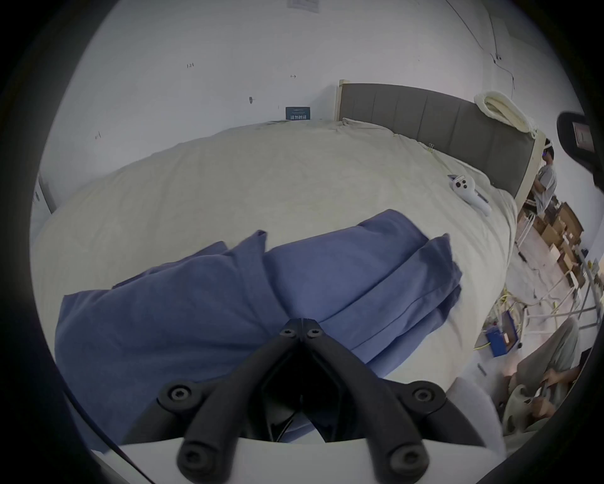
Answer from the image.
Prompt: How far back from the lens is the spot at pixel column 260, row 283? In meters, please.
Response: Close to 0.123 m.

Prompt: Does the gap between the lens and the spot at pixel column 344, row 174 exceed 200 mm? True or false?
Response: True.

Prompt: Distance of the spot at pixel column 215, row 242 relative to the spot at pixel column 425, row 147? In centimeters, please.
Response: Approximately 78.9 cm.

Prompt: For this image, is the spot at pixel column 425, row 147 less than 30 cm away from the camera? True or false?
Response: False.

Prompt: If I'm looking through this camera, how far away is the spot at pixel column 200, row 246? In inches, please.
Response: That's 7.2 in.

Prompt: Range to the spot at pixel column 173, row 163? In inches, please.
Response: That's 16.4 in.

